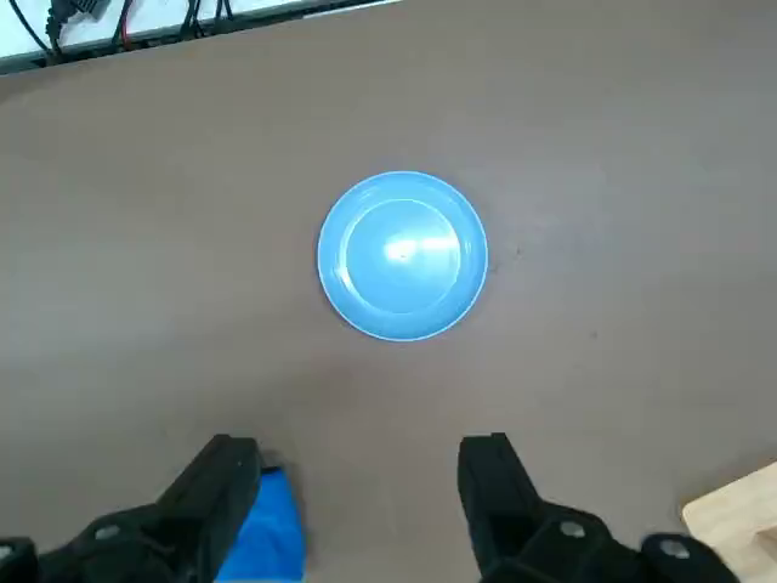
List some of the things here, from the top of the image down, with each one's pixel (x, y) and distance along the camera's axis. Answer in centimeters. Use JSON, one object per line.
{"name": "blue plate", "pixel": [403, 255], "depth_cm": 56.5}
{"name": "wooden board", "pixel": [738, 520], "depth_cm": 57.7}
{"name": "blue cloth", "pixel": [268, 545], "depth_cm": 55.5}

